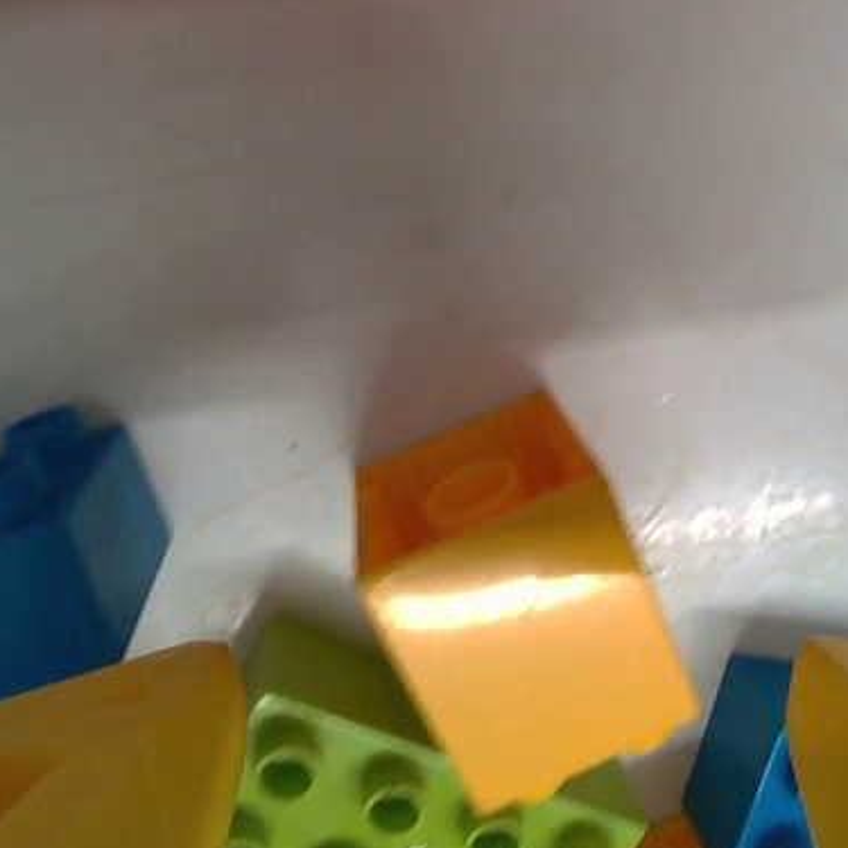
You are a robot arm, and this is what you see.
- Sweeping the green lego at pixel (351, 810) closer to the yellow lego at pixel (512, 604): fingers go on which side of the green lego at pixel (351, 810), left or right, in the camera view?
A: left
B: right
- A
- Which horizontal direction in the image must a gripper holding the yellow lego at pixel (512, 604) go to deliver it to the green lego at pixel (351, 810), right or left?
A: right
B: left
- B
